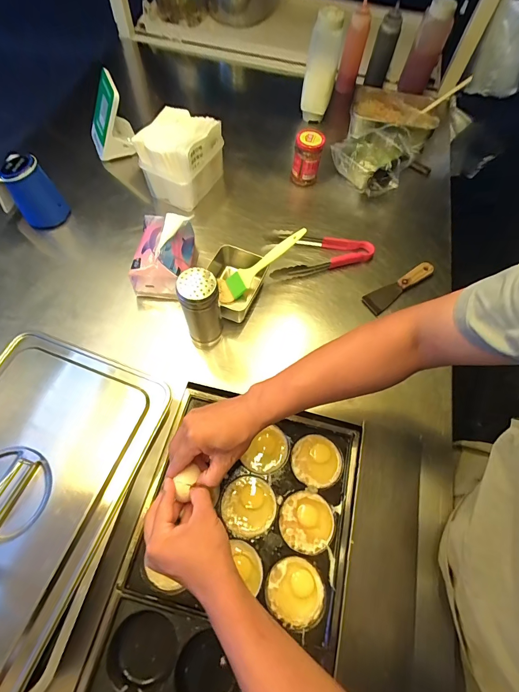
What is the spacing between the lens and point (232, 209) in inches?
30.79

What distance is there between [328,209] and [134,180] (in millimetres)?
508

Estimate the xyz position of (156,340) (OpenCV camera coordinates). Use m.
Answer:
(-0.211, -0.012, 0.681)

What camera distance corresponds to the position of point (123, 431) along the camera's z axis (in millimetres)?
505

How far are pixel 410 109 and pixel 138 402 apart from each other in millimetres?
1046

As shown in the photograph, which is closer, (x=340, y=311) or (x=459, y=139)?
(x=340, y=311)

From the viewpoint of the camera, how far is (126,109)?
51.34 inches

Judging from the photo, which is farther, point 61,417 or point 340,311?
point 340,311

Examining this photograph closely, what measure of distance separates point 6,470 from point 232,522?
32.1 centimetres

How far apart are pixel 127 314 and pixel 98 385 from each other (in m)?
0.190

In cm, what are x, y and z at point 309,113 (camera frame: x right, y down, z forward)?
(13.8, -64.9, 92.9)

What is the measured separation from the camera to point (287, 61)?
1.067m

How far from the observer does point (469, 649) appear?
354 millimetres

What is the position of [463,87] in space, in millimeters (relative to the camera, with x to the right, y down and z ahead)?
(584, -742, 955)

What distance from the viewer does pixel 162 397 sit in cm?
52.9

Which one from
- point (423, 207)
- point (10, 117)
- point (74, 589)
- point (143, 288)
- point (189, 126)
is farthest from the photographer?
point (10, 117)

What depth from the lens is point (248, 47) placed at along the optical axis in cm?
107.5

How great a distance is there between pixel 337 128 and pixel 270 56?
14.76 inches

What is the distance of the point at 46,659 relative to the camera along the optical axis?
0.394 meters

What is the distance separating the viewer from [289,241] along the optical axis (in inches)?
24.59

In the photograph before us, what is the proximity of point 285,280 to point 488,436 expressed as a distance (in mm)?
485

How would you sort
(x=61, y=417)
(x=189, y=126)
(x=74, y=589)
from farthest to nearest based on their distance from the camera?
(x=189, y=126)
(x=61, y=417)
(x=74, y=589)

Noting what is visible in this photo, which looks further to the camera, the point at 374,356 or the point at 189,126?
the point at 189,126
